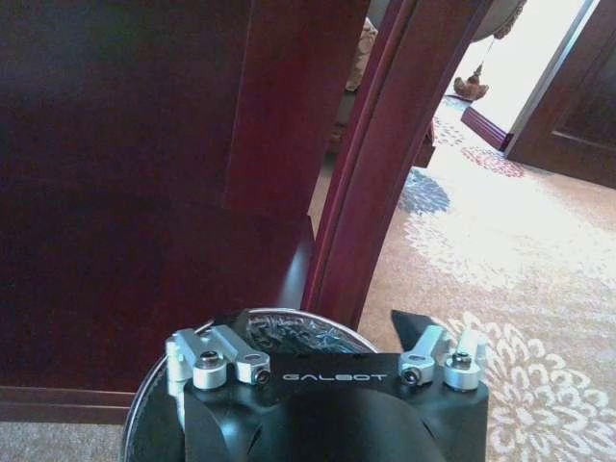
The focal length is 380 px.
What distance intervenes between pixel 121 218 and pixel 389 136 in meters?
0.543

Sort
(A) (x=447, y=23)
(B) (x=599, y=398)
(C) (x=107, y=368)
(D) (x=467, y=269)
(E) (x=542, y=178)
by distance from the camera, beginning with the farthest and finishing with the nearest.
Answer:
1. (E) (x=542, y=178)
2. (D) (x=467, y=269)
3. (B) (x=599, y=398)
4. (C) (x=107, y=368)
5. (A) (x=447, y=23)

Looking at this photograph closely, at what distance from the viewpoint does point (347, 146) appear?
1.166ft

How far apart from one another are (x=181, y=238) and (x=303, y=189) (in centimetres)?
25.9

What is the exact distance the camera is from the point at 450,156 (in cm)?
159.5

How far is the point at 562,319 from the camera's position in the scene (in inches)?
33.11

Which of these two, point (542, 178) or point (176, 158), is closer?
point (176, 158)

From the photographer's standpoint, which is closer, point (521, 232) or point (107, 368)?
point (107, 368)

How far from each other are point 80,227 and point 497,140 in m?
1.819

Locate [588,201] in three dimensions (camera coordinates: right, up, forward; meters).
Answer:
(1.201, 0.133, 1.573)

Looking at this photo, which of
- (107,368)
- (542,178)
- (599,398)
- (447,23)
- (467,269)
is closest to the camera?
(447,23)

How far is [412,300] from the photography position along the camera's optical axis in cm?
78.8

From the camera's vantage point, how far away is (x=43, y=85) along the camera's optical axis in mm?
622

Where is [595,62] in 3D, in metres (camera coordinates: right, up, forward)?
(1.171, 0.688, 1.501)

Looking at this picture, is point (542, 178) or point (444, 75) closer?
point (444, 75)

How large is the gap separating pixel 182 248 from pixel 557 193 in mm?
1561

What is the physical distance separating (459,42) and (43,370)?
1.805 ft

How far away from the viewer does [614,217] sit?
59.04 inches

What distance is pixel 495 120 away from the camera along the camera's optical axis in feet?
6.119

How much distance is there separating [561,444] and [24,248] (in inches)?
34.54

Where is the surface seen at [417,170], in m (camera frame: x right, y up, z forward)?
(0.411, 0.227, 1.364)

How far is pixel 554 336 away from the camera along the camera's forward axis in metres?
0.784

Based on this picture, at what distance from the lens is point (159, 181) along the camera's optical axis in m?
0.736
